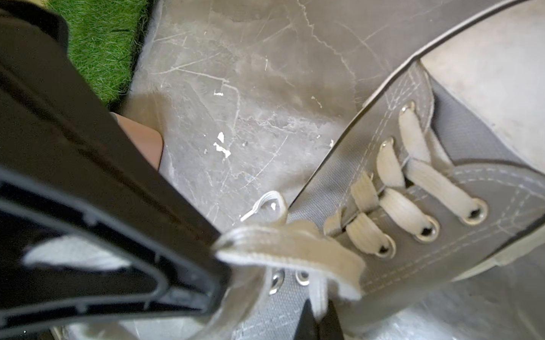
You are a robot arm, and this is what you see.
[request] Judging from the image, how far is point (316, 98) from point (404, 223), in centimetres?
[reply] About 11 centimetres
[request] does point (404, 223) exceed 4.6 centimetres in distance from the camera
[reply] Yes
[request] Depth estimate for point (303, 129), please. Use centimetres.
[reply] About 18 centimetres
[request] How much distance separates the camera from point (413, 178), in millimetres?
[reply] About 90 millimetres
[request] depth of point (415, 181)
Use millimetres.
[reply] About 90 millimetres
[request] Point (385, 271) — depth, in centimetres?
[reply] About 9 centimetres
